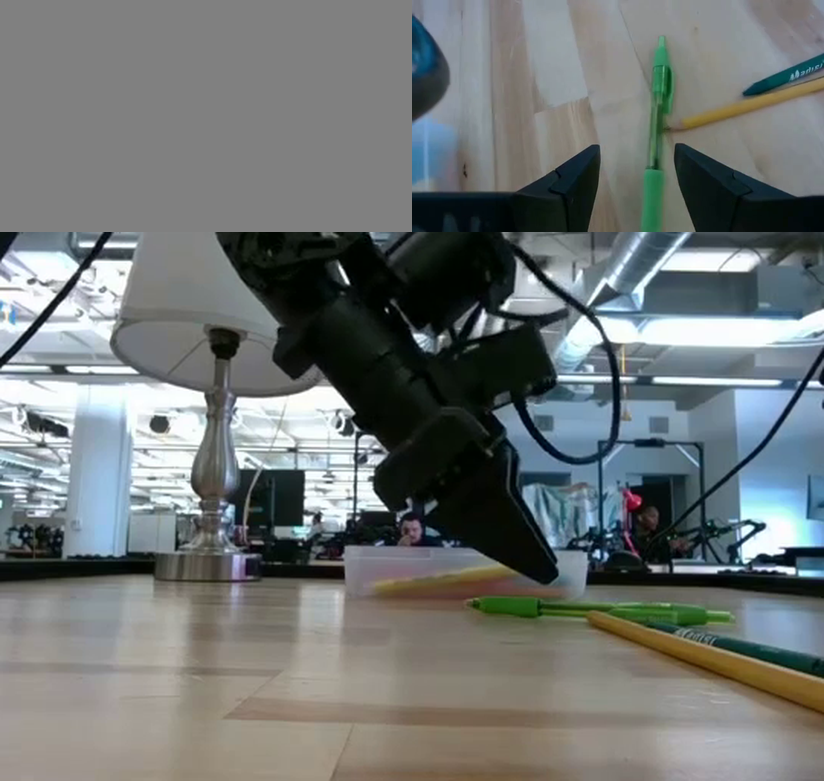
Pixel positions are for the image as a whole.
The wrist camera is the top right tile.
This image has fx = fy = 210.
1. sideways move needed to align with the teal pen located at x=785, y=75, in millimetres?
Close to 96 mm right.
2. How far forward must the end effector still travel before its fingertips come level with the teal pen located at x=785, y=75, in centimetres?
3.7 cm.
